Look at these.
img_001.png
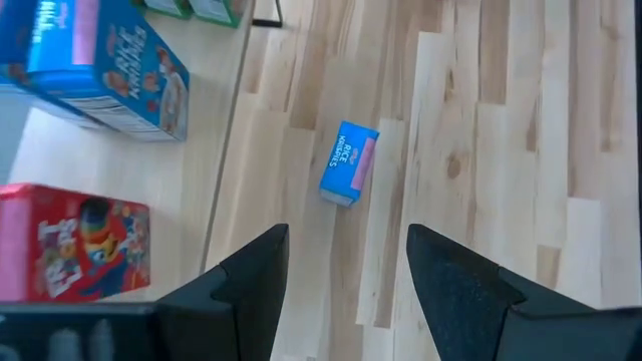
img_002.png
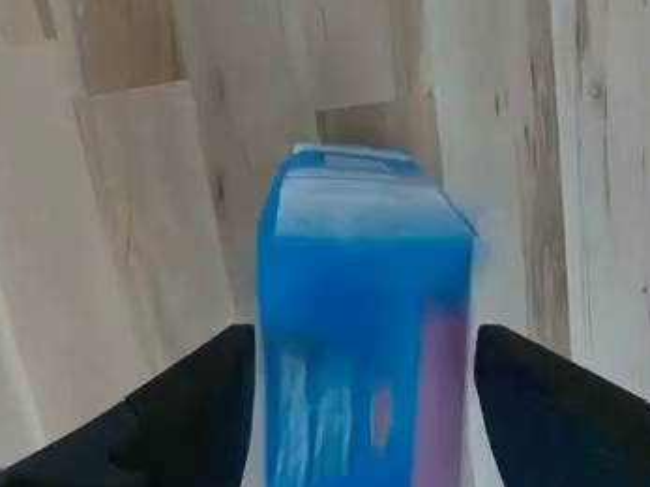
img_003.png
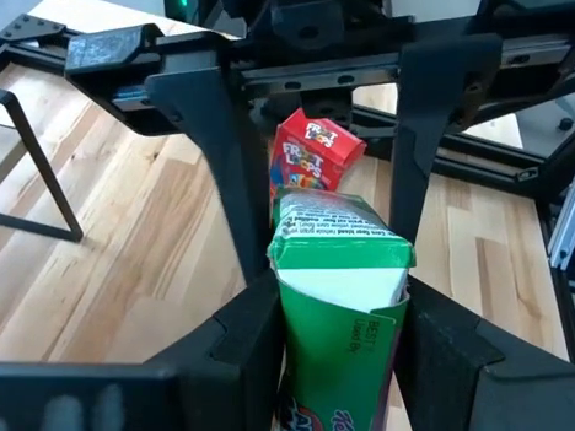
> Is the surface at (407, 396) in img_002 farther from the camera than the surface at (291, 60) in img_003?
Nope.
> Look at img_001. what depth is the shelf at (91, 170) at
~30.3 cm.
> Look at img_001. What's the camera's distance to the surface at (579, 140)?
~45.3 cm.
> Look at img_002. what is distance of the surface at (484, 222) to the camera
~23.4 cm.
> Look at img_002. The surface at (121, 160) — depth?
~22.9 cm.
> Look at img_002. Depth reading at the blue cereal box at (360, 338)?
~11.3 cm.
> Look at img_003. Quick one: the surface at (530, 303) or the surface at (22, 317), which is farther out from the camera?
The surface at (530, 303).
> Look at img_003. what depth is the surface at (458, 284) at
~44.1 cm.
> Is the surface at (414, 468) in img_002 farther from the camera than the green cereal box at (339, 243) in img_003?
Yep.
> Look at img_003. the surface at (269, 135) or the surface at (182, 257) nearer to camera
The surface at (182, 257).
